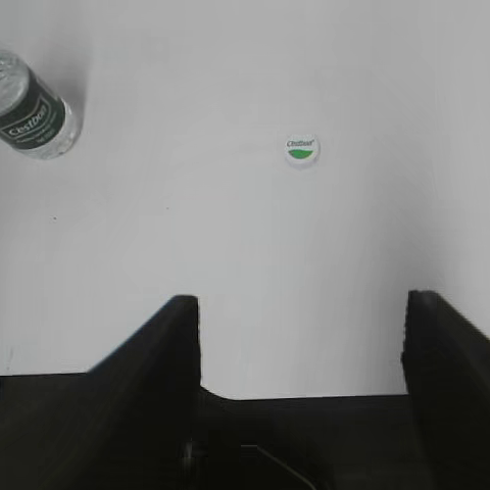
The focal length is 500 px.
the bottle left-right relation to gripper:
Left
